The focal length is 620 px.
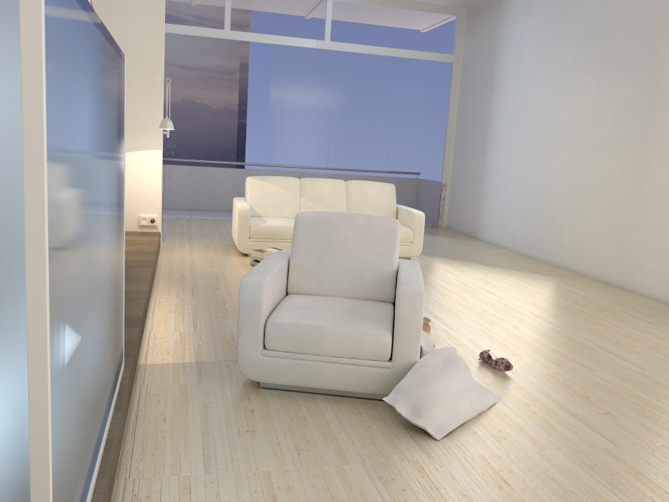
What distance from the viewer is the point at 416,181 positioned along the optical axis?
10460 mm

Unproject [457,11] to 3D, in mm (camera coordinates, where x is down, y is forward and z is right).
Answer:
(-3879, 10081, 1994)

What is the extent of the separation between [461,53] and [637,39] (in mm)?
4214

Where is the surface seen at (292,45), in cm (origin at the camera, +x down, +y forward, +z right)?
(-317, 957, -65)

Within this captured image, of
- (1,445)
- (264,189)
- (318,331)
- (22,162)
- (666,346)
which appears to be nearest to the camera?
(22,162)

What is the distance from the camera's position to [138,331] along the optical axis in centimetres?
342

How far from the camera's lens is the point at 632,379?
364 cm

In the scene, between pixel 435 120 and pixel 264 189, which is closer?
pixel 264 189

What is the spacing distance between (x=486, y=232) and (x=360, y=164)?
2.36m

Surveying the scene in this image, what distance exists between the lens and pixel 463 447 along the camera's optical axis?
266 cm

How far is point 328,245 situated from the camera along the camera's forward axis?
3596mm

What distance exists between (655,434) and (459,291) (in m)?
2.91

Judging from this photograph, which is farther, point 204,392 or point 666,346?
point 666,346

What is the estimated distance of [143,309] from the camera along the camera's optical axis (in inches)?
153

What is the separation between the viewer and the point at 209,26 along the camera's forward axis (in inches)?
601

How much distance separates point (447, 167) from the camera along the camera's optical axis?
10506mm

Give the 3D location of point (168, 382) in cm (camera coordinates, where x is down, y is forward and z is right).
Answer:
(67, 315, -85)

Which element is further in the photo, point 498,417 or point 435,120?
point 435,120

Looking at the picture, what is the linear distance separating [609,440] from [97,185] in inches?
95.7

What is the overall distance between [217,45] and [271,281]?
13692mm

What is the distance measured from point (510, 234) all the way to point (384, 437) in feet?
20.9

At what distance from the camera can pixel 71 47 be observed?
4.49 feet

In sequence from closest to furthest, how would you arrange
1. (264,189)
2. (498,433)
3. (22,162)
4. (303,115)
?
(22,162) < (498,433) < (264,189) < (303,115)
